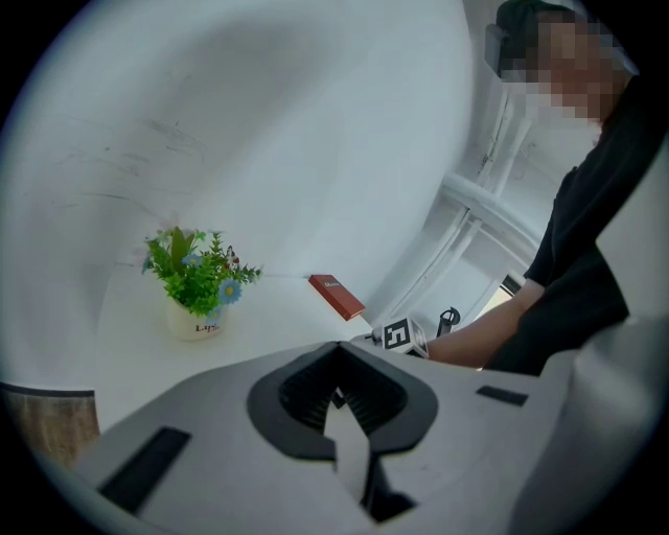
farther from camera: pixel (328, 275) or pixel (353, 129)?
Pixel (328, 275)

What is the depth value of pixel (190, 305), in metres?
About 0.178 m

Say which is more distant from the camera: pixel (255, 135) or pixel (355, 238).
Pixel (355, 238)

